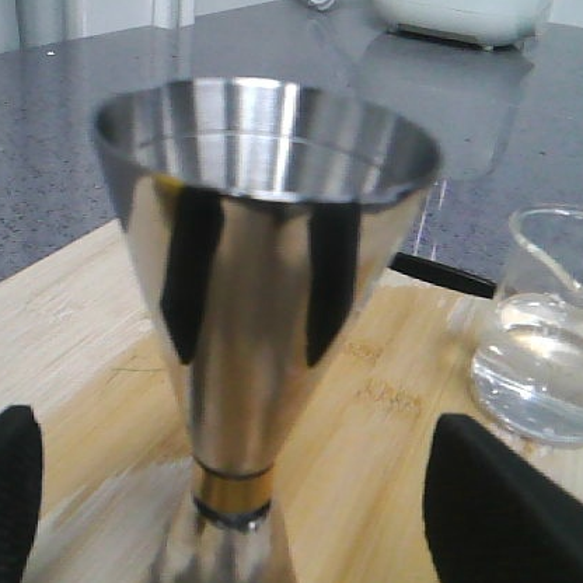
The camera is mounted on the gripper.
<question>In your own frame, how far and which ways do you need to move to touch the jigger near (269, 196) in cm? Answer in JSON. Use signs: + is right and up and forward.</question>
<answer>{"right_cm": 0, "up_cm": 5, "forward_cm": -3}</answer>
